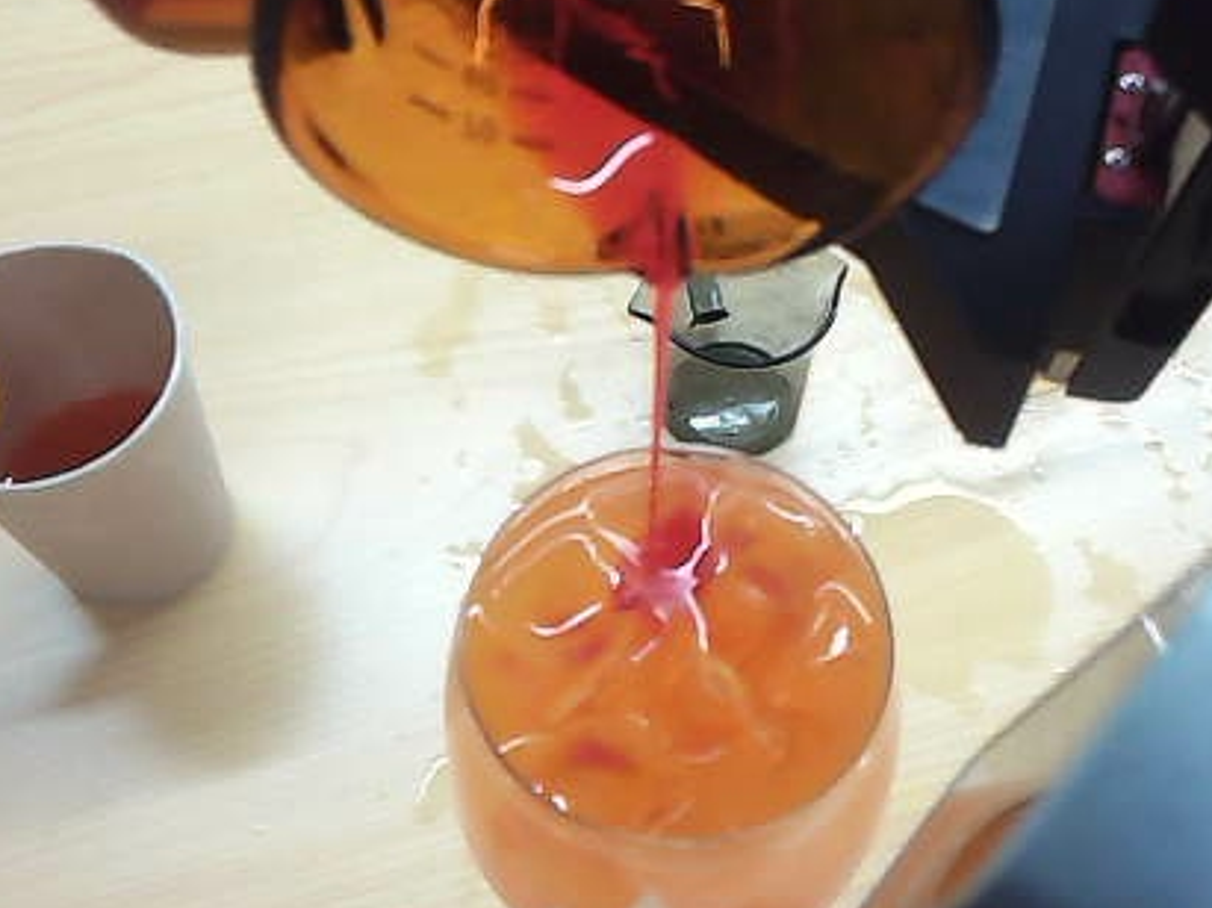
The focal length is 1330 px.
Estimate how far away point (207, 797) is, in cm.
37.9
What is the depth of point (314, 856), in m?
0.373
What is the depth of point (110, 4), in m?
0.114
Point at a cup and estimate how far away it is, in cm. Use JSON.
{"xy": [98, 470], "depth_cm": 32.7}
